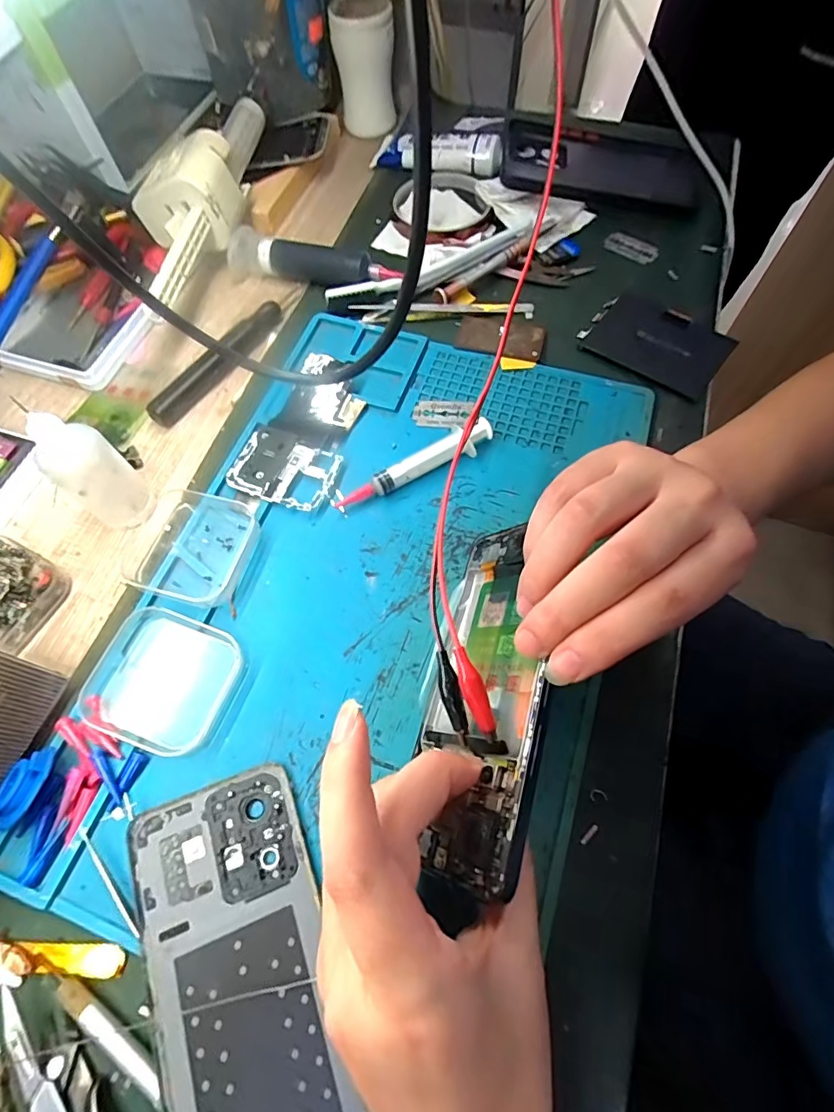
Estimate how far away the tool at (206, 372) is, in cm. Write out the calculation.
Edge pixels: (153, 421), (279, 304)
Physical span across the view: about 12.3 cm
Span in pixels = sqrt((279 - 153)^2 + (421 - 304)^2) = 172 px
Focal length: about 500 px
Depth = focal length * physical span / span in pixels = 500 * 12.3 / 172 = 35.8 cm
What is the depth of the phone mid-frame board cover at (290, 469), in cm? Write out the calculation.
Edge pixels: (240, 451), (334, 493)
Physical span across the view: about 6.4 cm
Span in pixels = sqrt((334 - 240)^2 + (493 - 451)^2) = 103 px
Depth = focal length * physical span / span in pixels = 500 * 6.4 / 103 = 31.1 cm
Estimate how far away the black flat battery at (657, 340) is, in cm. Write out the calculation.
Edge pixels: (596, 315), (716, 373)
Physical span across the view: about 9.3 cm
Span in pixels = sqrt((716 - 596)^2 + (373 - 315)^2) = 133 px
Depth = focal length * physical span / span in pixels = 500 * 9.3 / 133 = 35.0 cm
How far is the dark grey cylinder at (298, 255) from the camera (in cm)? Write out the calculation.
Edge pixels: (228, 244), (370, 280)
Physical span across the view: about 11.4 cm
Span in pixels = sqrt((370 - 228)^2 + (280 - 244)^2) = 146 px
Depth = focal length * physical span / span in pixels = 500 * 11.4 / 146 = 39.0 cm
